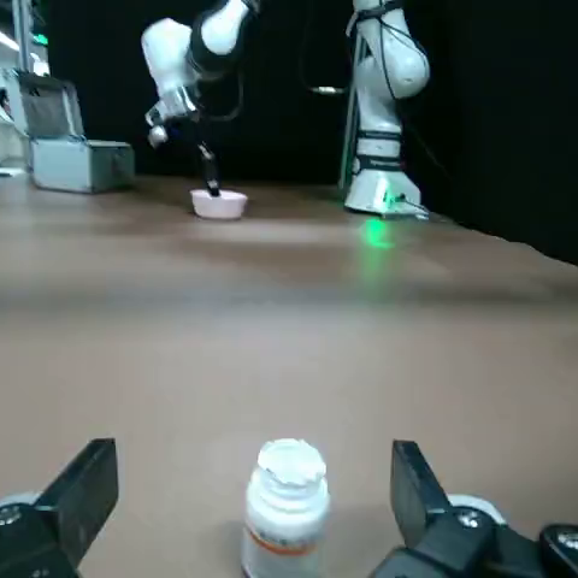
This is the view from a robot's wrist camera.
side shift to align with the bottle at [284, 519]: 0.4 inches right
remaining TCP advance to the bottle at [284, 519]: 0.8 inches
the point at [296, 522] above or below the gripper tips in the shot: below
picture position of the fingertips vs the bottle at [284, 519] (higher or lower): higher
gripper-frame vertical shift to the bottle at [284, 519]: 1.5 inches down
